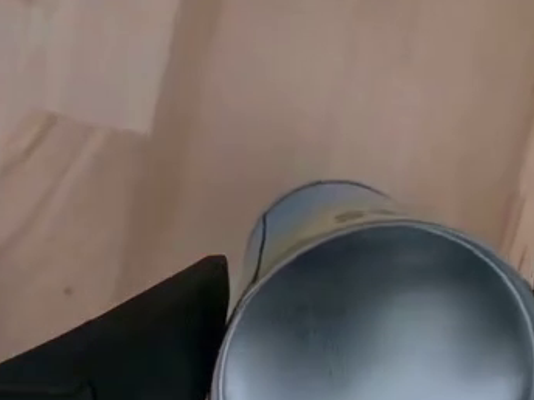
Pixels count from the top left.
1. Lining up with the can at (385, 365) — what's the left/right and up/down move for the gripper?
left 2 millimetres; down 13 millimetres
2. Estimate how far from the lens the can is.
100 millimetres
